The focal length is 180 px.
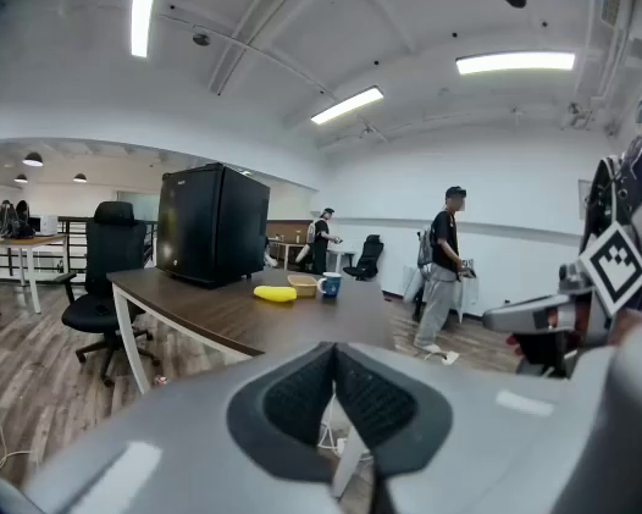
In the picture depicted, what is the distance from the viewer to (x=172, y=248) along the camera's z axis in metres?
0.72

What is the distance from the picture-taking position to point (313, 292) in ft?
2.57

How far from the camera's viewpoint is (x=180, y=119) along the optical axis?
7.060 feet

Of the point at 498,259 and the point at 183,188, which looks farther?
the point at 498,259

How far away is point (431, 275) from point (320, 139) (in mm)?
4168

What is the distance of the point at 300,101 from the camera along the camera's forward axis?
2821 millimetres

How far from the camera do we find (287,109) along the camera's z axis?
3.08 m

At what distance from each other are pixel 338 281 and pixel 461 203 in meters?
1.68

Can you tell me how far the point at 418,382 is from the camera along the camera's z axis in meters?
0.06

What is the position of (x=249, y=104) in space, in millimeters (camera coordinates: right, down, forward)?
(-1436, -2995, 2869)

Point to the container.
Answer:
(299,287)

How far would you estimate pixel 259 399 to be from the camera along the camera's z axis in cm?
5.6

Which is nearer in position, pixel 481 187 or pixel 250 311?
pixel 250 311

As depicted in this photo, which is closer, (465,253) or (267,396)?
(267,396)

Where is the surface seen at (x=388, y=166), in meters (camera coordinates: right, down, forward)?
(1.383, -1.859, 3.397)

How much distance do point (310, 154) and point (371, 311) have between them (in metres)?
4.50

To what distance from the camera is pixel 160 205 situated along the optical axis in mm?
734

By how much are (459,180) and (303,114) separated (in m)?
3.19
